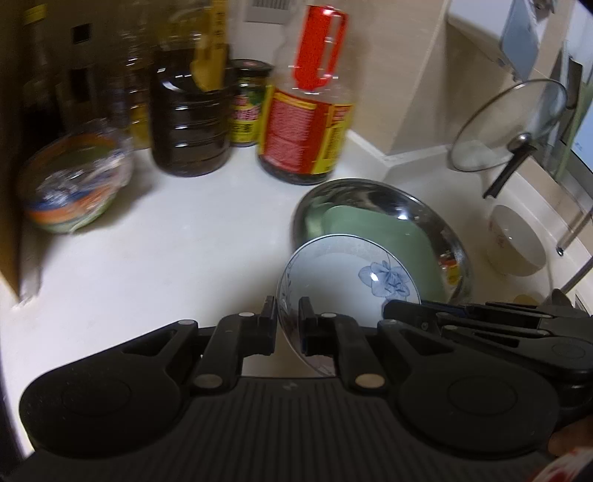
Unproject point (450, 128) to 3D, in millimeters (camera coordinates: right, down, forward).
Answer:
(298, -193, 422)

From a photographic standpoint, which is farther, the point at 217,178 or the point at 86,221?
the point at 217,178

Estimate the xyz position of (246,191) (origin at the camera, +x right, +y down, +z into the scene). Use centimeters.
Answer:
(-5.4, -5.3, 34.0)

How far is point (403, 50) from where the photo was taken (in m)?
0.27

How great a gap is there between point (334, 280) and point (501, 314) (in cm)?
12.1

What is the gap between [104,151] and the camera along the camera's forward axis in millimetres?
229

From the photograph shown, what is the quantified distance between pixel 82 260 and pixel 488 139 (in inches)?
30.04

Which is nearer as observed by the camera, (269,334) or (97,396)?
(97,396)

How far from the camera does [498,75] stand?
39.8cm

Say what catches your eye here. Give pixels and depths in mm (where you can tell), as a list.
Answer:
- small white bowl [515,241]
- plastic-wrapped bowl [74,185]: 190 mm
- green square dish [371,230]: 322 mm
- blue flower [386,280]: 192 mm
- steel basin [389,200]: 338 mm
- leaning glass lid [508,126]

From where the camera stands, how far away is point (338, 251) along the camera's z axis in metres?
0.20

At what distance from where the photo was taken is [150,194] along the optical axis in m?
0.30

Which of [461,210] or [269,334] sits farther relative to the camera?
[461,210]

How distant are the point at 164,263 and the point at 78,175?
0.396 ft

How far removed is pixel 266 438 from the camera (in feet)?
0.14

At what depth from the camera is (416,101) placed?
0.30 meters

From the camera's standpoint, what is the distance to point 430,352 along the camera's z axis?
0.07 meters

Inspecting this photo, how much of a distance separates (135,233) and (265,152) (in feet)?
0.63
